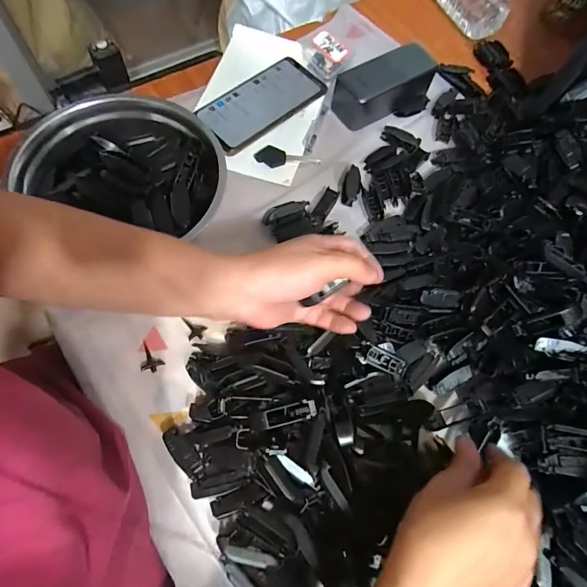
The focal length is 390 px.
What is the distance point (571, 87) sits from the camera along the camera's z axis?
44.7 cm

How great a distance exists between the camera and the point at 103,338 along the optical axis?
0.38m

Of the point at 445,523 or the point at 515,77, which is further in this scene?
the point at 515,77

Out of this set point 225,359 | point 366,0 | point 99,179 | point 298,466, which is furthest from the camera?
point 366,0

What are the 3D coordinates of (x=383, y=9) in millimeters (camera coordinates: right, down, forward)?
(137, -435, 598)

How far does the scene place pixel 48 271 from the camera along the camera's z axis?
0.919 ft

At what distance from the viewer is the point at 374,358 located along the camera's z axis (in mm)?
368

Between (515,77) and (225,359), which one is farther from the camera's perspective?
(515,77)

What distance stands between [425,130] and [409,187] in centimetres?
10.0

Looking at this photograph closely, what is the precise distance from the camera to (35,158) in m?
0.39

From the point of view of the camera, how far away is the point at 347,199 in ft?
1.47

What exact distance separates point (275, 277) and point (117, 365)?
20.1 cm

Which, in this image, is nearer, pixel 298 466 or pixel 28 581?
pixel 28 581

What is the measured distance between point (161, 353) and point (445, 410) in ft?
0.92

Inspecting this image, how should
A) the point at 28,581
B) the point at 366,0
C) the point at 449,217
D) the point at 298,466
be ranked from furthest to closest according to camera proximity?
the point at 366,0 > the point at 449,217 > the point at 298,466 > the point at 28,581

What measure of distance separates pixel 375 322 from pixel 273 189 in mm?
196

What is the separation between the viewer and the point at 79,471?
0.766 feet

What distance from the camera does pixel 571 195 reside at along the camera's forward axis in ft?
1.36

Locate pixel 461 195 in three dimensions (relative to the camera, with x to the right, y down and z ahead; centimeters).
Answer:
(19.6, -11.5, 45.8)

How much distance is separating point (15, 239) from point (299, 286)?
7.77 inches

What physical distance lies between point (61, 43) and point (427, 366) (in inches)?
57.40

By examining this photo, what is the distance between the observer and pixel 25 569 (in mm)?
189

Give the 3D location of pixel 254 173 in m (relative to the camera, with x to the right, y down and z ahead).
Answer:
(-0.046, -0.142, 0.462)
